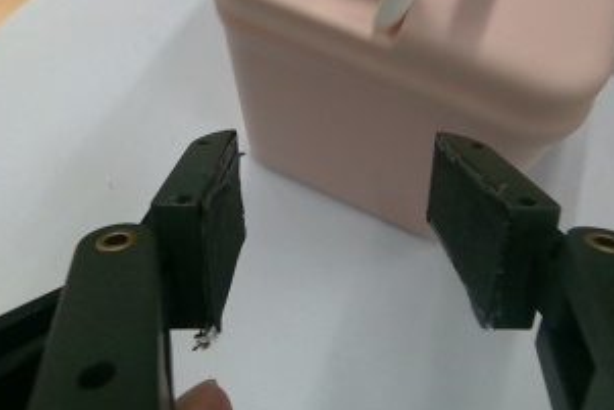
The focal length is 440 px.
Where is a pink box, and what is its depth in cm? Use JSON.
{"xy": [490, 68], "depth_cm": 14.4}
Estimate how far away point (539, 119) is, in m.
0.149
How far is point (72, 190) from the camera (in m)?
0.284
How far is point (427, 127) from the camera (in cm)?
18.0
